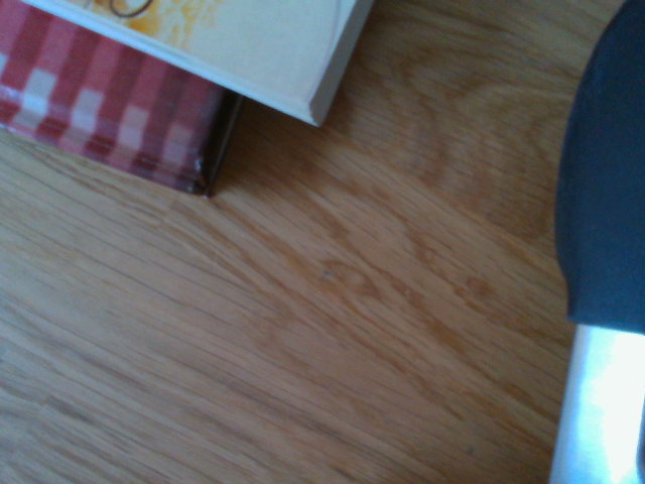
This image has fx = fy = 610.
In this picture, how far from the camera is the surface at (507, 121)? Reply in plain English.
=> Looks like 175mm.
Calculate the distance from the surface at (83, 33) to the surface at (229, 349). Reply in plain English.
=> They're about 88mm apart.
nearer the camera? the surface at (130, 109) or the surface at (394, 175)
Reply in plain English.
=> the surface at (130, 109)
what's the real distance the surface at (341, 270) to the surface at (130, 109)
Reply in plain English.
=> Roughly 69mm.
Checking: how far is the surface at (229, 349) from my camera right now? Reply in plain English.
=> It's roughly 168mm from the lens.
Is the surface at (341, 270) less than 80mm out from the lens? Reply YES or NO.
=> NO
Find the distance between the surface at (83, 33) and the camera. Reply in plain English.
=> 149mm.
